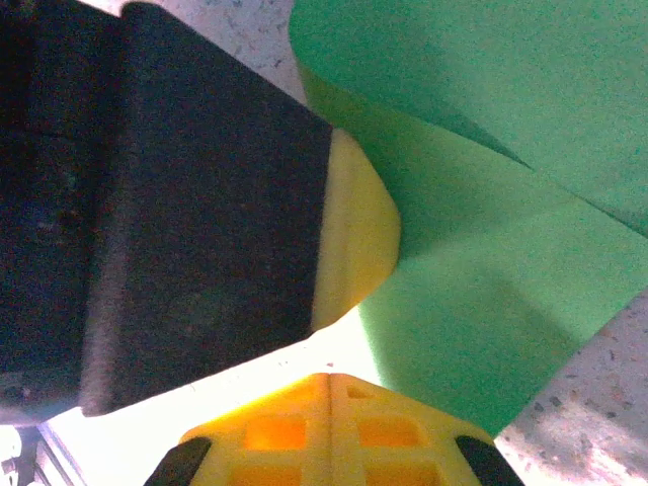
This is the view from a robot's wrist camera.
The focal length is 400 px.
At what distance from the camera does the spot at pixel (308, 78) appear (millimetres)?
107 millimetres
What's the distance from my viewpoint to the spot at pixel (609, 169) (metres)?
0.075 metres
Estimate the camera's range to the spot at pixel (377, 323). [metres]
0.108 metres
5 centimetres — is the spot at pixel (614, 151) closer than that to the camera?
no
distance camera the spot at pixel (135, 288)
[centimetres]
5.4 centimetres
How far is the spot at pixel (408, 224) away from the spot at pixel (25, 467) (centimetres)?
32.9 centimetres
